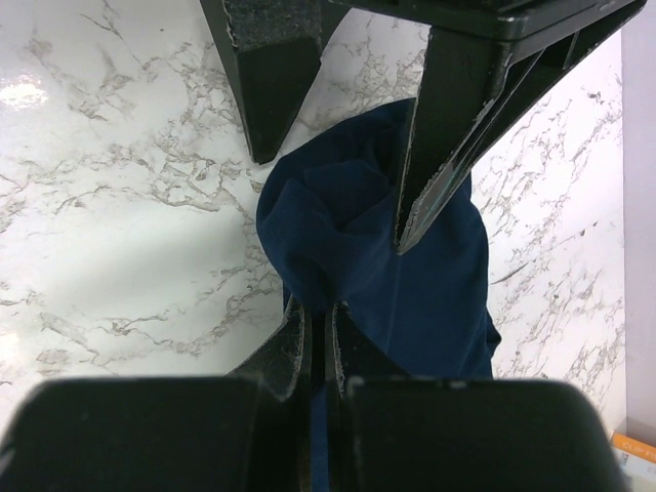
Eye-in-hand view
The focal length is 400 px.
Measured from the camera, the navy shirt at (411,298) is 0.243 metres away.
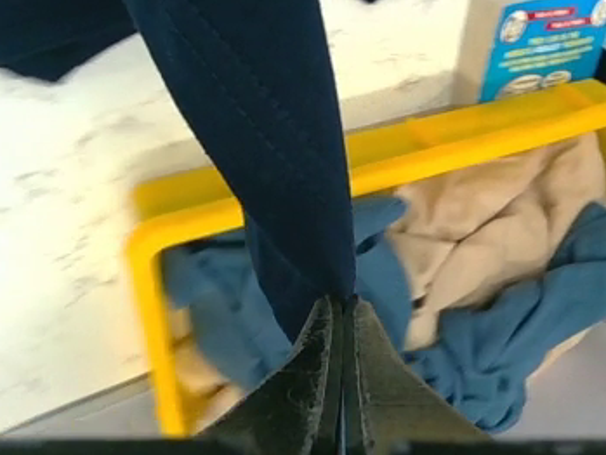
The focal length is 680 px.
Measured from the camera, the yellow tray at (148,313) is 0.354 metres away.
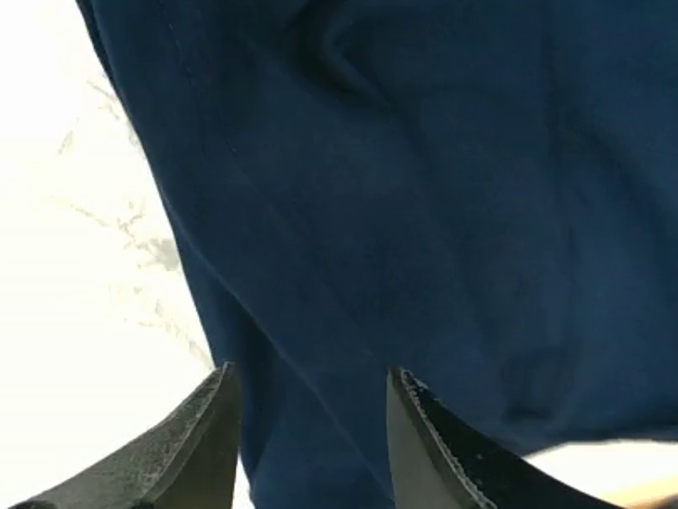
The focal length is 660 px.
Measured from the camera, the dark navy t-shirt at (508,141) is 0.186 metres away.
